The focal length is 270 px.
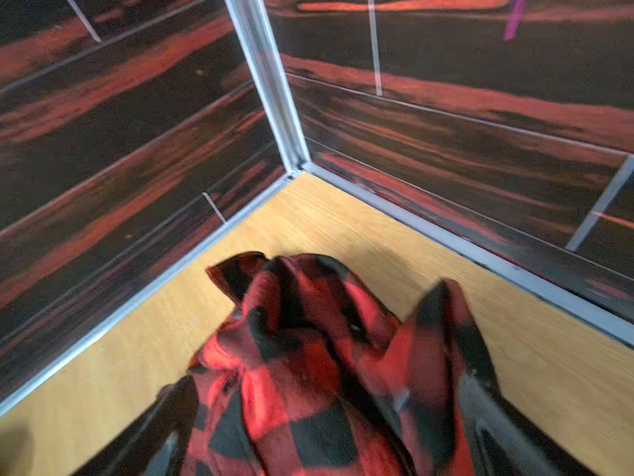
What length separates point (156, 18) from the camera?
325mm

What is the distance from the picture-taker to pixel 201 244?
0.457 m

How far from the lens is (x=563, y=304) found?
26.6 centimetres

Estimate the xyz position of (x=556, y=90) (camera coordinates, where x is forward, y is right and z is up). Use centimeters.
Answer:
(18.5, 17.0, 9.8)

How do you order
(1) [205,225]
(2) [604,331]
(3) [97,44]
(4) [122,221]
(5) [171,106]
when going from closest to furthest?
(2) [604,331] → (3) [97,44] → (5) [171,106] → (4) [122,221] → (1) [205,225]

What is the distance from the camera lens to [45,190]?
1.104ft

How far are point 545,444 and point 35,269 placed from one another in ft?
1.744

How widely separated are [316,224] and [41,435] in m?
0.407

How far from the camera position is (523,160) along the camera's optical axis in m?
0.230

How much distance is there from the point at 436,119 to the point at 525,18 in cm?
10.1

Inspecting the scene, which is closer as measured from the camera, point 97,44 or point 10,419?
point 97,44

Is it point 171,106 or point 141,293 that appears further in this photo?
point 141,293

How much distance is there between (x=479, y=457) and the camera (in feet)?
0.265

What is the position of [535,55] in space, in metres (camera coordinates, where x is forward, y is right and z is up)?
(0.182, 0.153, 0.120)

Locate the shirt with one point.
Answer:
[298, 350]

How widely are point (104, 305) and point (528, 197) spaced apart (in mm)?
596

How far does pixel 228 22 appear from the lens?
373mm

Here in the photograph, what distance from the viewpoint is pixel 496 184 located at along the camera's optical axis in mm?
263
